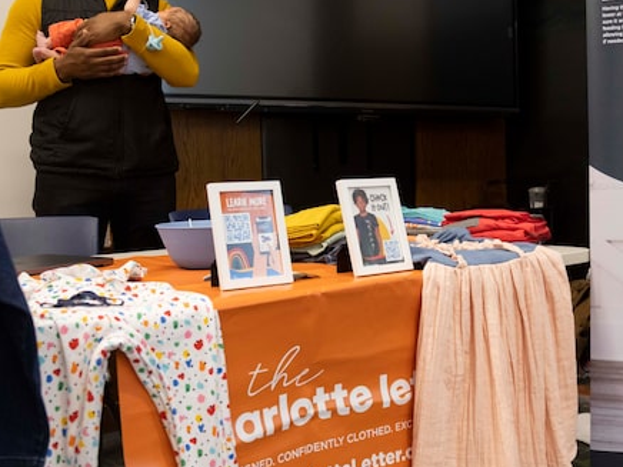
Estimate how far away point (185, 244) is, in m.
1.71
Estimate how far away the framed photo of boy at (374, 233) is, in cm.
173.6
